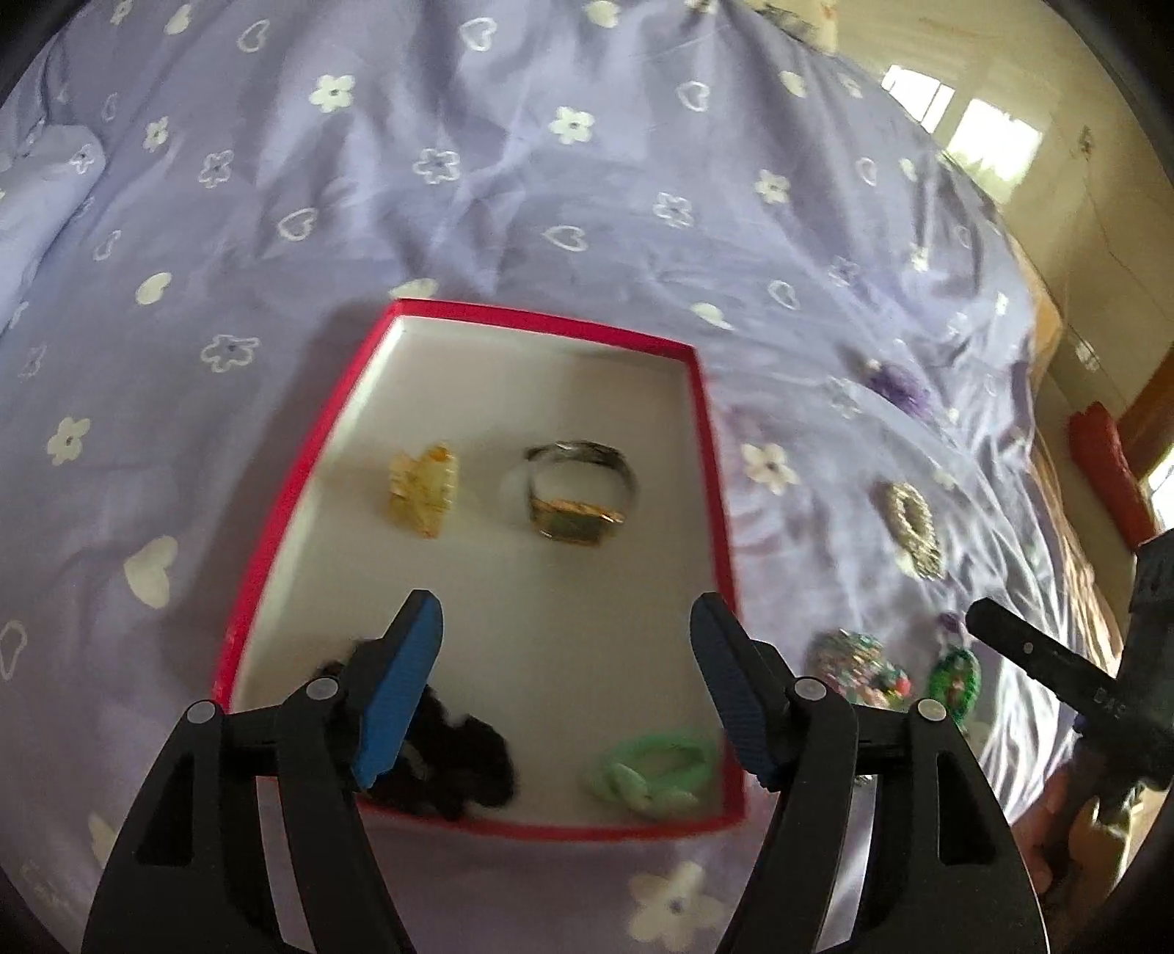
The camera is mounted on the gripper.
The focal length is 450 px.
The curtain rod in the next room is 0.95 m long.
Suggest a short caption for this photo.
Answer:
Gripper over a tray of accessories
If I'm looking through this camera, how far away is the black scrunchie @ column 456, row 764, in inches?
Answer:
Somewhere near 5.4 inches.
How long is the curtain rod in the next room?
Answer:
0.95 m
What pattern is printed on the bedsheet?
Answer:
White flowers and hearts
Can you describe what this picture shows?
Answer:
A black gripper with blue pads is held over a red-rimmed white tray containing a few small accessories, on a patterned purple sheet with more small items lying to the right.
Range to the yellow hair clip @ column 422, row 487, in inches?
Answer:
It's about 8.0 inches away.
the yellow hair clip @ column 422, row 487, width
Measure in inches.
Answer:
1.3 inches
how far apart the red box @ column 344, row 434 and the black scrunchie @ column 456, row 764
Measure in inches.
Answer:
Best guess: 7.2 inches.
